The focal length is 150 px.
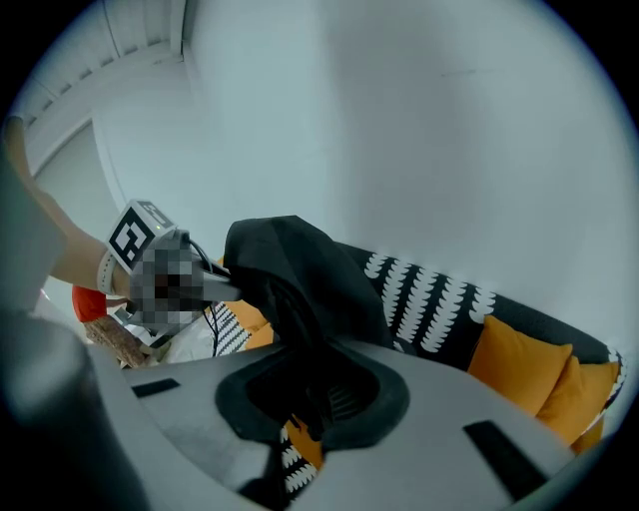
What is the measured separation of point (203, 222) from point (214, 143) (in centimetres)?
67.7

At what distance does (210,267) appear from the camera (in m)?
0.202

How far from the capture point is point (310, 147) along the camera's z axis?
378 millimetres

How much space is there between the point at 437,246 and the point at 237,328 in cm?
81.6

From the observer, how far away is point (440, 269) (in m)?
0.280

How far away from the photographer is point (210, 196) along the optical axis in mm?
1106

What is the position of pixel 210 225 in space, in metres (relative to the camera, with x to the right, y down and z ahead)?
(-0.998, -0.281, 1.185)

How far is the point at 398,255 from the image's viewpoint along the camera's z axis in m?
0.353

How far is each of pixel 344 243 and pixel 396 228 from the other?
0.196 m

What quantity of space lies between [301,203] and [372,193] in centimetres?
30.7

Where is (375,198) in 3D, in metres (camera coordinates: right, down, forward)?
(0.130, -0.135, 0.327)

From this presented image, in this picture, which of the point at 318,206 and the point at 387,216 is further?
the point at 318,206

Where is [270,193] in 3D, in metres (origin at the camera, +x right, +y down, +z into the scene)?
(-0.241, -0.305, 0.682)

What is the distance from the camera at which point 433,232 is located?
25.9 centimetres

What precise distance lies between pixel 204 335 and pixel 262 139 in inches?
41.35

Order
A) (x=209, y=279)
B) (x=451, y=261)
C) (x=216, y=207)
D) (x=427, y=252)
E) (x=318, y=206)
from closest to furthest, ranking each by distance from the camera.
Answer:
(x=209, y=279)
(x=451, y=261)
(x=427, y=252)
(x=318, y=206)
(x=216, y=207)

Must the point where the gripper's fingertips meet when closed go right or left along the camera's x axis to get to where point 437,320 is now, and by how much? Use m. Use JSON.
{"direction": "right", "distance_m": 0.248}

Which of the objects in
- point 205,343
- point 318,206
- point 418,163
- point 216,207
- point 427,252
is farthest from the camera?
point 216,207

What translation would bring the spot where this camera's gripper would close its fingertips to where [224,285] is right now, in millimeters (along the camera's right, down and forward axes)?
(-115, -15, 66)

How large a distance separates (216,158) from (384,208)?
1.455 meters

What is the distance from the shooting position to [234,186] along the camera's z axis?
1.026 meters

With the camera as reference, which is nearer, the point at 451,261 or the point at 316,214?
the point at 451,261

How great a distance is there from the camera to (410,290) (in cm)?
30.2

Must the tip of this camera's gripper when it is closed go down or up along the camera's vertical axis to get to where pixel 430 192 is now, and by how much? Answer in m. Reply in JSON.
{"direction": "up", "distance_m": 0.169}

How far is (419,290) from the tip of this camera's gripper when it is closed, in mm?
285

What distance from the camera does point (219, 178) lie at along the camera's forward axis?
1096mm

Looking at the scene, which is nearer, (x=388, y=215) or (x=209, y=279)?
(x=209, y=279)
